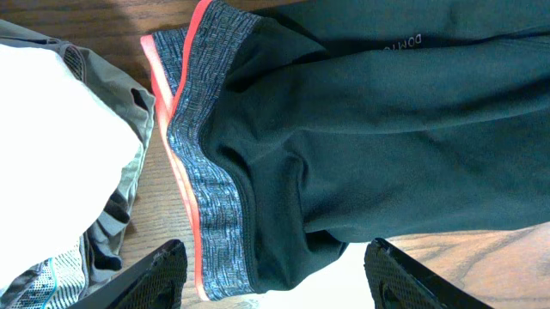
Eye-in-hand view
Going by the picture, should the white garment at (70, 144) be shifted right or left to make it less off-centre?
right
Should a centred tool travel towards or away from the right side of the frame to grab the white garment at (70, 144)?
away from
